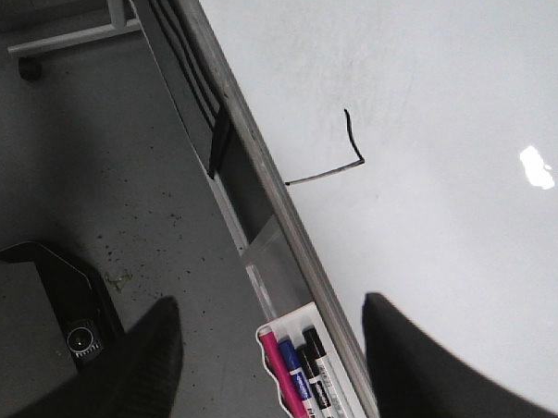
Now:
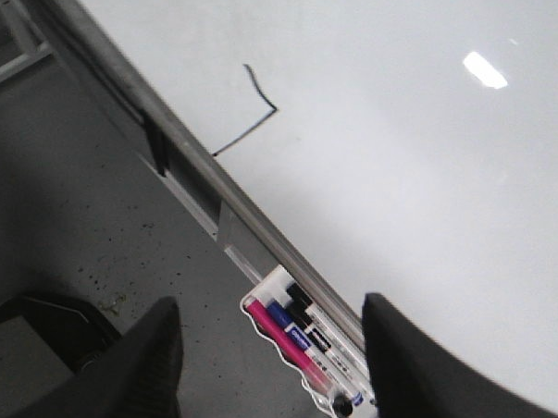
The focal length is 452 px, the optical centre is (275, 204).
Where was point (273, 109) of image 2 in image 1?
[359, 160]
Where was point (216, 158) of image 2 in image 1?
[287, 187]
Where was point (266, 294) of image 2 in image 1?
[282, 329]
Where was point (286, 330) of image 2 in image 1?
[291, 373]
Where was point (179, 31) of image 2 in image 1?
[291, 59]
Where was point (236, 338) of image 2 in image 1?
[223, 352]
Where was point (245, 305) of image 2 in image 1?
[260, 334]
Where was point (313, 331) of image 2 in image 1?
[317, 383]
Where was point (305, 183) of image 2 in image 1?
[368, 241]
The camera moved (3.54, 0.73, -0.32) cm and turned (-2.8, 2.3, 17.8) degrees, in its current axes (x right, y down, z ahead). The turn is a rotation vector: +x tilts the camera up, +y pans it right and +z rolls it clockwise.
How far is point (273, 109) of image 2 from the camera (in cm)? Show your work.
Match in image 1: (359, 160)
Lens distortion: small
Without the rotation = (359, 160) rotated by (2.8, -2.3, -17.8) degrees = (320, 117)
Parallax in x = 320 - 273 = 47 px
Pixels from centre = 320 - 275 = 45 px
Depth = (focal length * move right - pixels from centre * move ahead) / parallax = (452 * 3.54 - 45 * (-0.32)) / 47 = (1600.08 - (-14.4)) / 47 = 1614.48 / 47 = 34.4 cm
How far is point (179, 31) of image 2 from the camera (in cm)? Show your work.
Match in image 1: (291, 59)
Lens distortion: small
Without the rotation = (291, 59) rotated by (2.8, -2.3, -17.8) degrees = (224, 39)
Parallax in x = 224 - 179 = 45 px
Pixels from centre = 224 - 275 = -51 px
Depth = (focal length * move right - pixels from centre * move ahead) / parallax = (452 * 3.54 - (-51) * (-0.32)) / 45 = (1600.08 - 16.32) / 45 = 1583.76 / 45 = 35.2 cm
